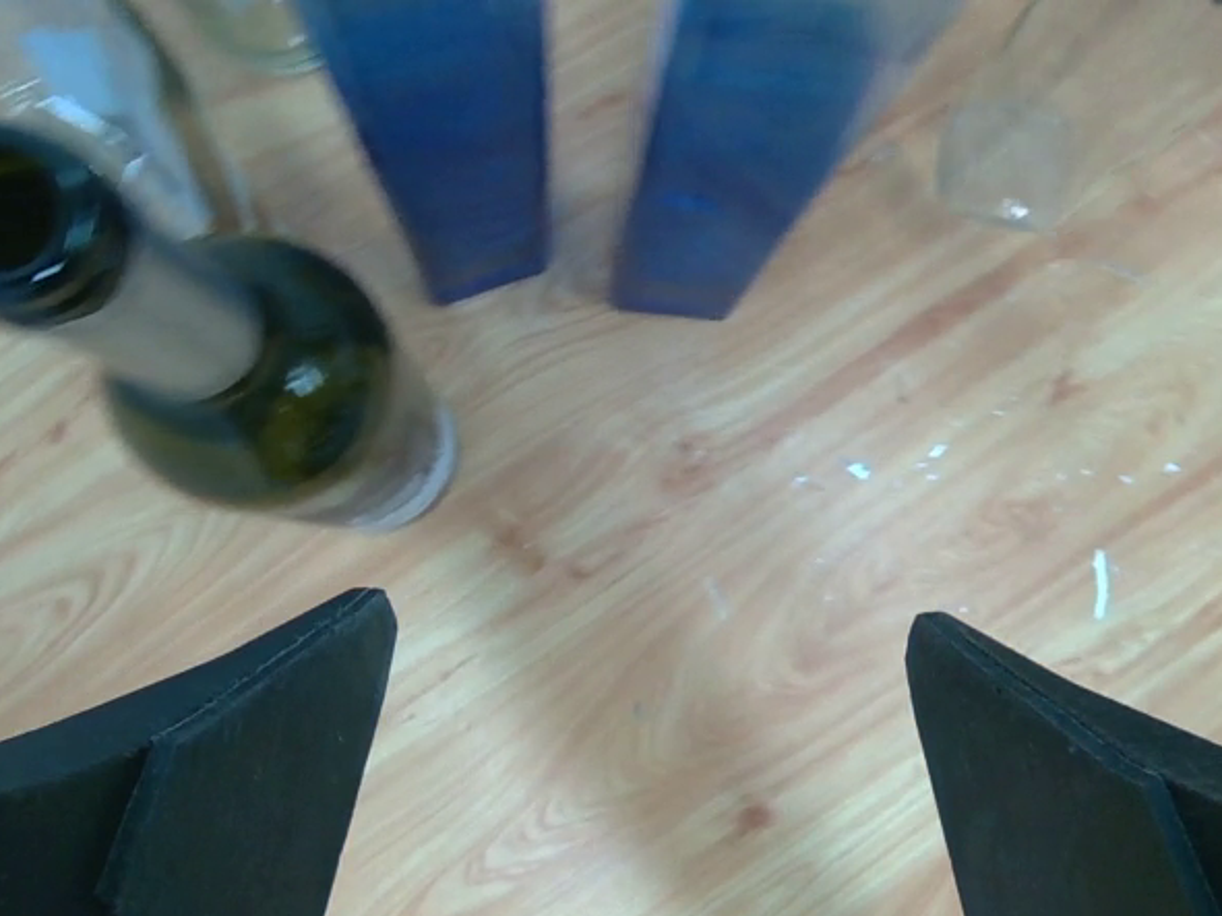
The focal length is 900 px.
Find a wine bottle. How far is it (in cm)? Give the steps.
Position in the image: (278, 412)
Endpoints: (128, 443), (217, 236)
Size in the image = √((217 − 128)² + (443 − 236)²) = 225 px
Physical size ≈ 5.4 cm
Depth = focal length × physical size ÷ size in the image = 900 × 5.4 ÷ 225 = 21.6 cm
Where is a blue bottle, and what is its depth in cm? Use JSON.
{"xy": [437, 60], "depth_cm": 22.9}
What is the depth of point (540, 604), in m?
0.415
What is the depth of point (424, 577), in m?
0.410
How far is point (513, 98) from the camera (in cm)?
25.8
